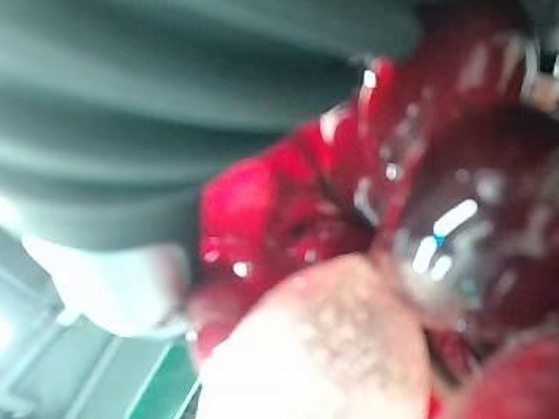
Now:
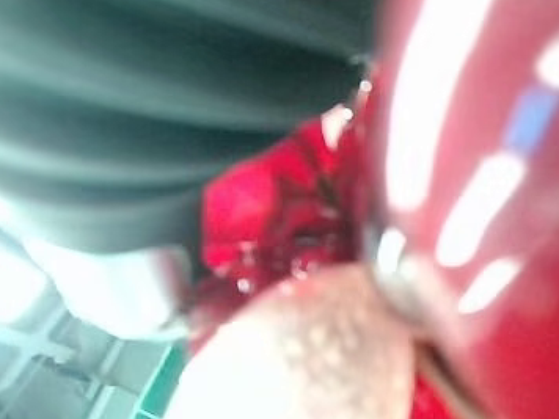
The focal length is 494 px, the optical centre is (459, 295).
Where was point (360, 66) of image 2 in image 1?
on the gripper
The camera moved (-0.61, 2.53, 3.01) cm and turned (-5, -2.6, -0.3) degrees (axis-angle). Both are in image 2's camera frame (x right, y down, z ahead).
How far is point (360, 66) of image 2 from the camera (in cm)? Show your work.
Same point in image 1: it moves with the camera, so can't triangulate
Depth by eye ~ 6.7 cm
